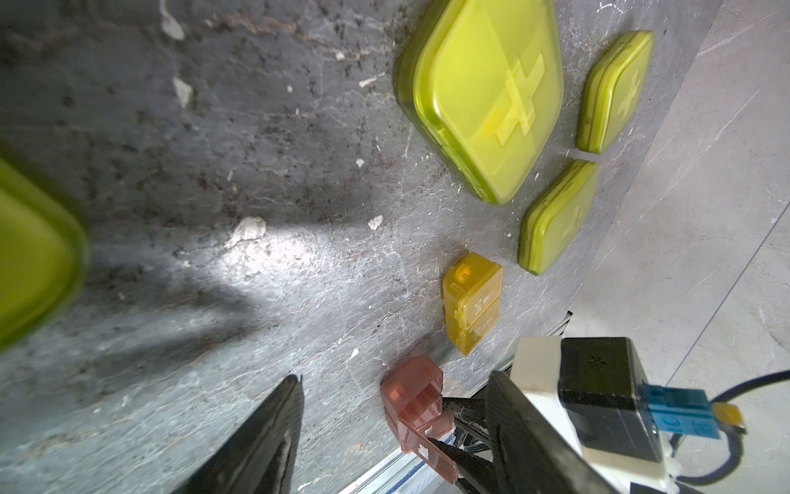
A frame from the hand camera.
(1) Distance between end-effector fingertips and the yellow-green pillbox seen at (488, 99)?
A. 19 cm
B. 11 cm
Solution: B.
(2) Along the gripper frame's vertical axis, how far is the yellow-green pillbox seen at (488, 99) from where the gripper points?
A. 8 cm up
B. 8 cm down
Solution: A.
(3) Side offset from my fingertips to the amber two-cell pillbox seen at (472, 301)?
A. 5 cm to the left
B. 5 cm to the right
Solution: B.
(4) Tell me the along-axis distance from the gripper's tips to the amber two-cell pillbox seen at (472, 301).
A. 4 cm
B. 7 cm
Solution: B.
